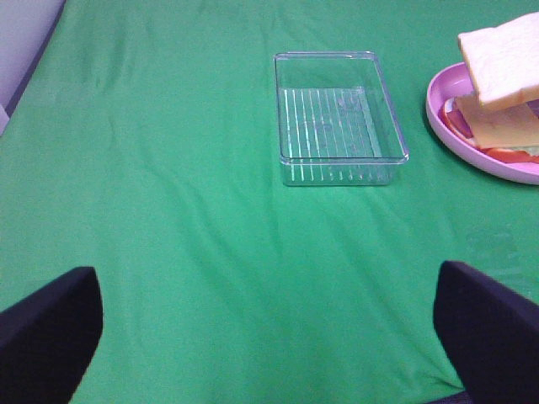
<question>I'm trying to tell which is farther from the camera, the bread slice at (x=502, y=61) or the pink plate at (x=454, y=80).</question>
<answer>the pink plate</answer>
